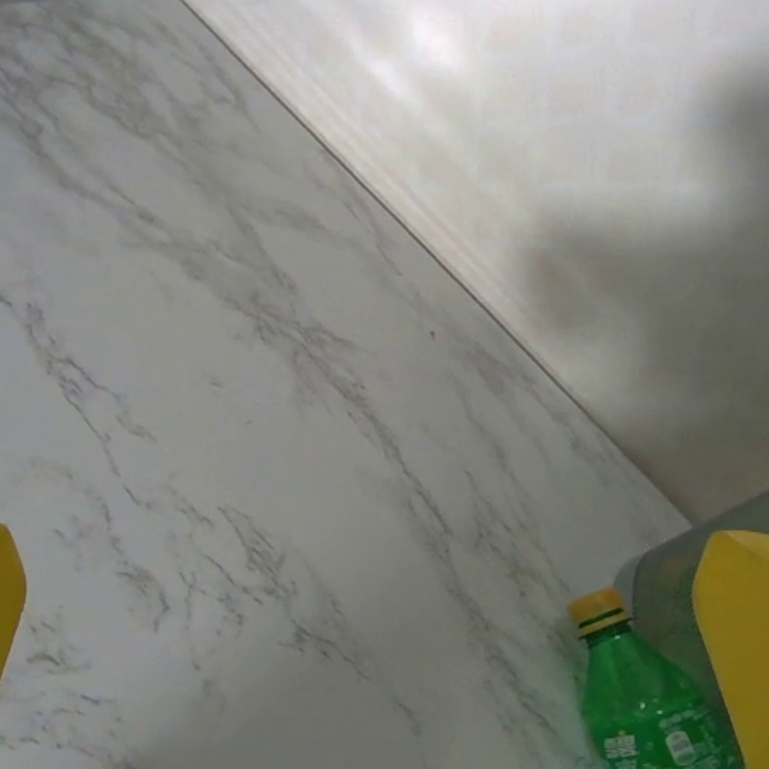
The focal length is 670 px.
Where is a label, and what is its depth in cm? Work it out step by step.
Pixel: (684, 738)
Edge pixels: (596, 737), (721, 737)
Size in pixels = 721 - 596 = 125 px
True size ≈ 5.9 cm
Depth = focal length × true size / size in pixels = 670 × 5.9 / 125 = 31.6 cm
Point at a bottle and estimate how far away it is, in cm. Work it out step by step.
Pixel: (649, 718)
Edge pixels: (587, 727), (679, 669)
Size in pixels = √((679 - 587)² + (727 - 669)²) = 109 px
True size ≈ 5.7 cm
Depth = focal length × true size / size in pixels = 670 × 5.7 / 109 = 35.0 cm
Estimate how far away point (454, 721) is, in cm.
31.2
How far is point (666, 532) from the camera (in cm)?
56.2
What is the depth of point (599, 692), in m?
0.354
